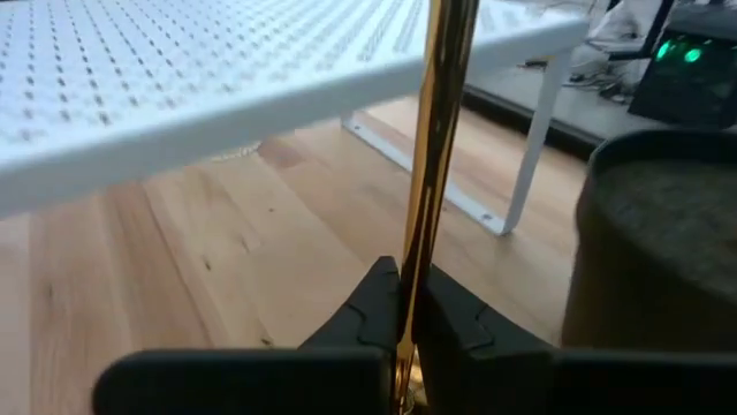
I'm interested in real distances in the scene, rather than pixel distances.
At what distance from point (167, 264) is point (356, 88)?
0.649ft

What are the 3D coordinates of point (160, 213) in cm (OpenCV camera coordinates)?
(-16.1, 0.2, 29.0)

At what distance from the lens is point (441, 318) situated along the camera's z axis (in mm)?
70

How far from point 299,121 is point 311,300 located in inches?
5.45

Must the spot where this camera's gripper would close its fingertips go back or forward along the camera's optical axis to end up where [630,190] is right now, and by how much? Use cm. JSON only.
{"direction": "forward", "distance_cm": 5.1}

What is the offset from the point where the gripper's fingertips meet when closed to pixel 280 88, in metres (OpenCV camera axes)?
(-0.037, -0.055, 0.003)

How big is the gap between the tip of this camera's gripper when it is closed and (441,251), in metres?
0.149

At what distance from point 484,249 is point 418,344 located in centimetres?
18.1

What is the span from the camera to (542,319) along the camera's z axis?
21.0cm

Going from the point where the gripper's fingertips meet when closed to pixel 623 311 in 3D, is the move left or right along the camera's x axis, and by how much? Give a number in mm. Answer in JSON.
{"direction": "right", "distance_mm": 82}

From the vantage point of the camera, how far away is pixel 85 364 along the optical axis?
0.194 meters

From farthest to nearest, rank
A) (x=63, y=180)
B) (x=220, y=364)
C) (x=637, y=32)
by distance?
(x=637, y=32) > (x=63, y=180) > (x=220, y=364)

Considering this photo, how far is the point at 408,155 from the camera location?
0.348 meters

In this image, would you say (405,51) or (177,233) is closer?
(405,51)

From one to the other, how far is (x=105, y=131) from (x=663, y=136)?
21.8cm

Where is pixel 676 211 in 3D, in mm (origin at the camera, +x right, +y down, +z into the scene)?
(122, 0, 148)

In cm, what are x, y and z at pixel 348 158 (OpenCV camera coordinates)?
(-1.9, -4.9, 35.0)

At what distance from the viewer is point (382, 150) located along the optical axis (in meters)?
0.358

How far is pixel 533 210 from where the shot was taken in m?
0.284

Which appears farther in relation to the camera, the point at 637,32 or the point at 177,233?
the point at 637,32

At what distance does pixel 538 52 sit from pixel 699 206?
0.089 m

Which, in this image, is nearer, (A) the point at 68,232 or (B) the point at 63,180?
(B) the point at 63,180

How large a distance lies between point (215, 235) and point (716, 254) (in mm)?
270

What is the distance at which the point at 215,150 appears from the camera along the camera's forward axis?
10.1cm

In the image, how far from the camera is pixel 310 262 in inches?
9.76

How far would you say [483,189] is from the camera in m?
0.305

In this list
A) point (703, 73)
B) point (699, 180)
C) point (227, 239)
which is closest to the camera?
point (699, 180)
